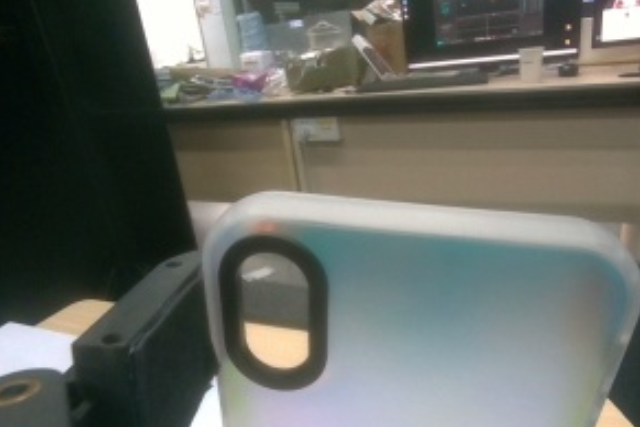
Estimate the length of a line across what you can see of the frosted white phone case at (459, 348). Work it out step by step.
Actual size ≈ 6.9 cm
Edge pixels: (214, 348), (625, 348)
Size in pixels = 625 - 214 = 411 px
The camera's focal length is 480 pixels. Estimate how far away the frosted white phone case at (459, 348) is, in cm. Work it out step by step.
Distance = focal length × actual size / size in pixels = 480 × 6.9 / 411 = 8.1 cm
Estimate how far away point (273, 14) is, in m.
2.292
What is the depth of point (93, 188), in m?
1.432
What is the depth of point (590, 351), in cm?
7.8
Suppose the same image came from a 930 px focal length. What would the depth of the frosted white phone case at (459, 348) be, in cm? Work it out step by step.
Distance = focal length × actual size / size in pixels = 930 × 6.9 / 411 = 15.6 cm
